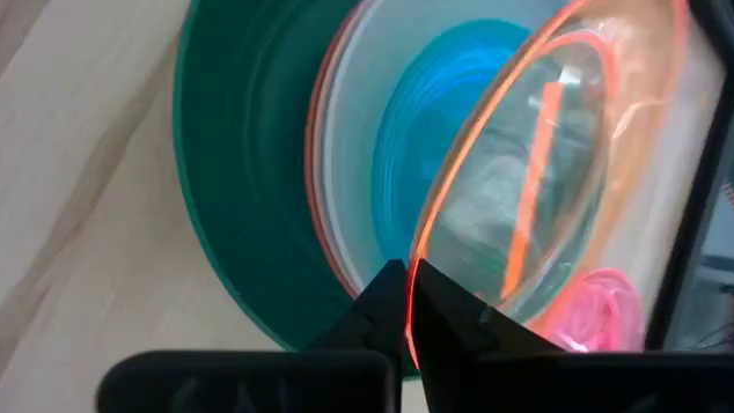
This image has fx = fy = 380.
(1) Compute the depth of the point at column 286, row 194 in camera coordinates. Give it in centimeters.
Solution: 16.8 cm
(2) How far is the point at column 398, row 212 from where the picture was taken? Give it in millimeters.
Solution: 175 mm
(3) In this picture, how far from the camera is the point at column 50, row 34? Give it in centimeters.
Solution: 14.6 cm
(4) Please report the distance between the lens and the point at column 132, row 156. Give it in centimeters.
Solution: 16.1 cm
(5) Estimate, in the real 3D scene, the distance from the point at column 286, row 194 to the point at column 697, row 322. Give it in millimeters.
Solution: 485 mm
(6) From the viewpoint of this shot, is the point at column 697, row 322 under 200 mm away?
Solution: No
